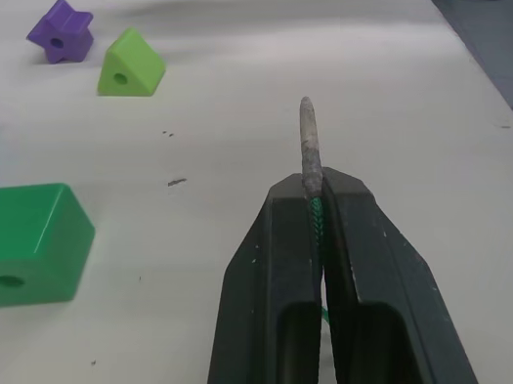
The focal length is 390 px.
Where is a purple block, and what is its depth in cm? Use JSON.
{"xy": [61, 31], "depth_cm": 23.7}
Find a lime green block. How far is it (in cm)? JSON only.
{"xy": [28, 234], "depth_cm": 11.7}
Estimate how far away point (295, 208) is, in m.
0.07
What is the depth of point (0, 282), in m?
0.12
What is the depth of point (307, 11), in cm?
29.8
